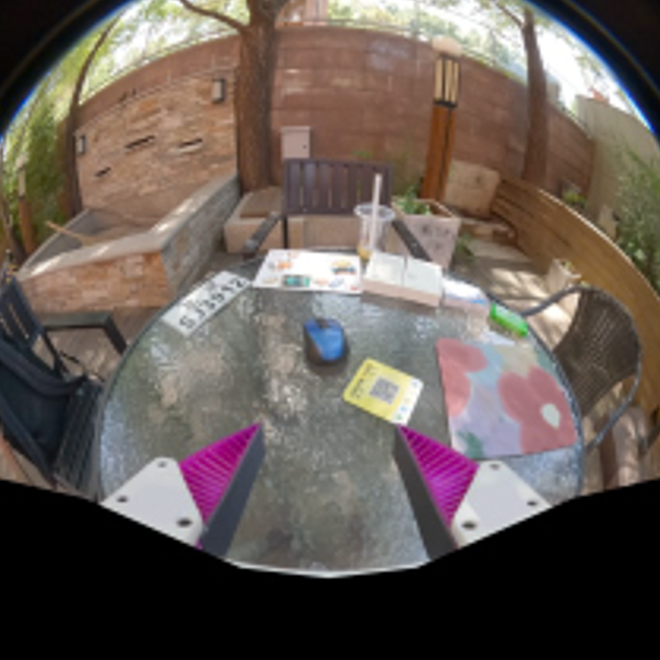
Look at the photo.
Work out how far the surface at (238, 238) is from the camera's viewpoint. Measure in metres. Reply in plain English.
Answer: I'd estimate 2.05 meters.
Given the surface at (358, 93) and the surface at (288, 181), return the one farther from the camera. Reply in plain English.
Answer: Farther: the surface at (358, 93)
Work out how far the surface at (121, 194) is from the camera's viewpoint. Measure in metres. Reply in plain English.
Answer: It's roughly 2.50 meters from the lens.
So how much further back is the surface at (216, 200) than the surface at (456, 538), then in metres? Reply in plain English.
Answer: Estimated 2.02 meters.
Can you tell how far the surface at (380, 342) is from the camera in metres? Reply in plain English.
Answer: 0.42 meters from the camera.
